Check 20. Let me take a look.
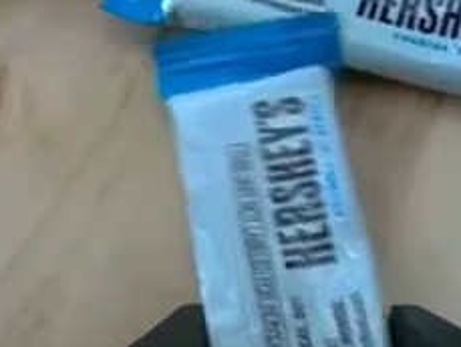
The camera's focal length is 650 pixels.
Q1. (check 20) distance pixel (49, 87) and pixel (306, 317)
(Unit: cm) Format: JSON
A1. {"value_cm": 5.8}

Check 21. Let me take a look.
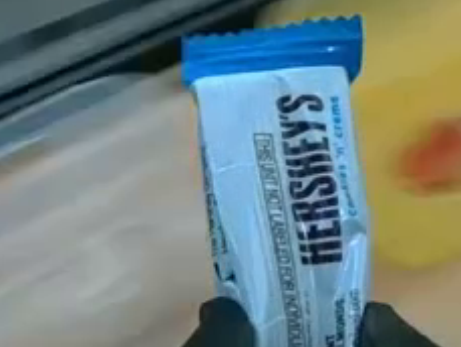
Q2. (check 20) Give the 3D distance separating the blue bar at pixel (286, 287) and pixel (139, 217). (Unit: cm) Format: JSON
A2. {"value_cm": 2.6}

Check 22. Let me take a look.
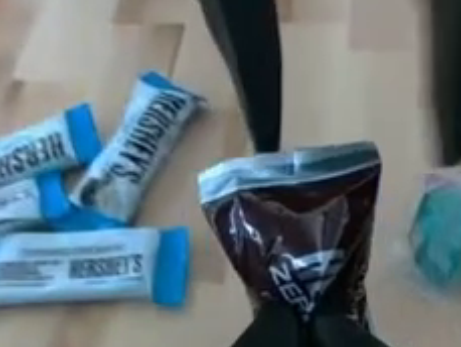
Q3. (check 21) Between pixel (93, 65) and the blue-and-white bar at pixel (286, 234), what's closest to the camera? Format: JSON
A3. {"value": "blue-and-white bar at pixel (286, 234)"}

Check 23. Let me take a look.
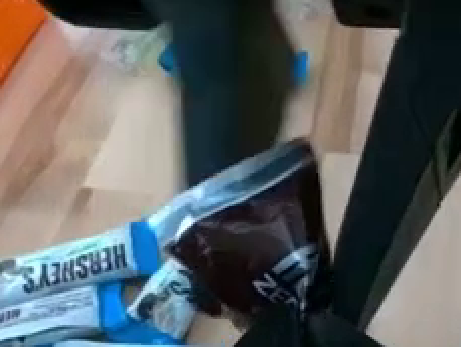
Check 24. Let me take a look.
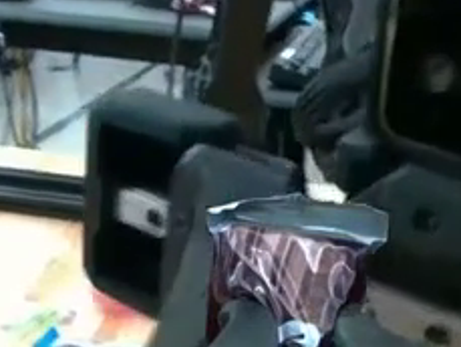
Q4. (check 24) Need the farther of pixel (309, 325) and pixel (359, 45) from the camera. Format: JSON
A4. {"value": "pixel (359, 45)"}

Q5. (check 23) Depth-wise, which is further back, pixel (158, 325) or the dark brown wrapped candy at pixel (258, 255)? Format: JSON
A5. {"value": "pixel (158, 325)"}

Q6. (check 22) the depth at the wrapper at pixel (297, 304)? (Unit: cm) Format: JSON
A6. {"value_cm": 10.3}

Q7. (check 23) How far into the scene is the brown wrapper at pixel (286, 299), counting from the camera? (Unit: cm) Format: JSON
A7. {"value_cm": 10.6}

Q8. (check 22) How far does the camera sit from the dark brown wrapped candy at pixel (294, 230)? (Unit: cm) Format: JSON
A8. {"value_cm": 10.6}

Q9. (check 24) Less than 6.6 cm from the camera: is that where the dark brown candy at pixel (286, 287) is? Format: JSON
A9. {"value": false}

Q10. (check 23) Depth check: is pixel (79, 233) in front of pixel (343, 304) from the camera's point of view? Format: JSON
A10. {"value": false}

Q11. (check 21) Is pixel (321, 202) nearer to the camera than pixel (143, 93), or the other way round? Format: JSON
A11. {"value": "pixel (321, 202)"}

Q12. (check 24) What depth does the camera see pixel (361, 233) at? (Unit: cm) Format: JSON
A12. {"value_cm": 11.0}

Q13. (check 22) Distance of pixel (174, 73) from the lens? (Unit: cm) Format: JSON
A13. {"value_cm": 33.6}

